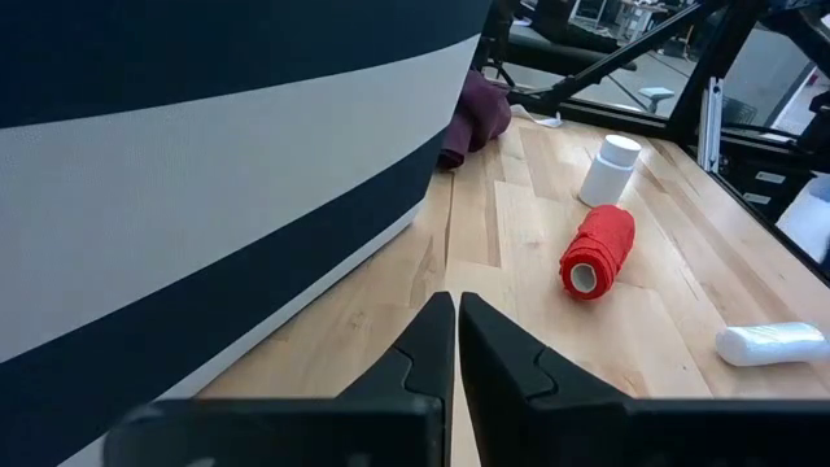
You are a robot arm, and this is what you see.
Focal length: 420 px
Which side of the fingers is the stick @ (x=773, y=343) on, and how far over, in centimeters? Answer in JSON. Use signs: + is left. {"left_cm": -23.4}
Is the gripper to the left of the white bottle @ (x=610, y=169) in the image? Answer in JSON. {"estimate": true}
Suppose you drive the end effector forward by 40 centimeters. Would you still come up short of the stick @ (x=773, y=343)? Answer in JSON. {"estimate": false}
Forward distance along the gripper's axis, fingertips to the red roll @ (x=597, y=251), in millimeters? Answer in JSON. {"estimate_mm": 187}
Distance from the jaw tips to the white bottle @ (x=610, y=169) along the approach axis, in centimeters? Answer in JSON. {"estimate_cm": 33.6}
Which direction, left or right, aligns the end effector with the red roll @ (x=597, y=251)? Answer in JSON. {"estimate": "right"}
